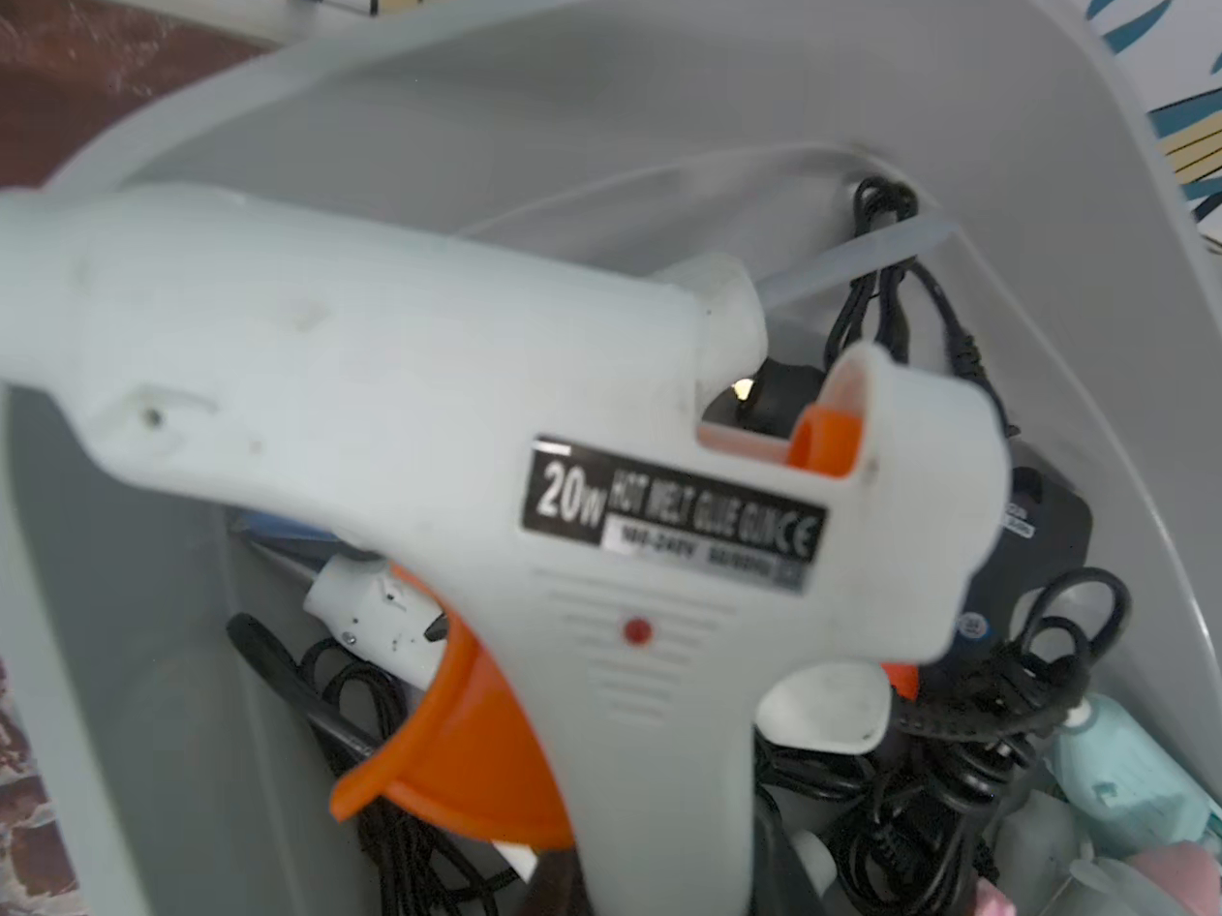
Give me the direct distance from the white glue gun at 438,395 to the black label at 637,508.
0.8 inches
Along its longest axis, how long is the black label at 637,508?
1.1 inches
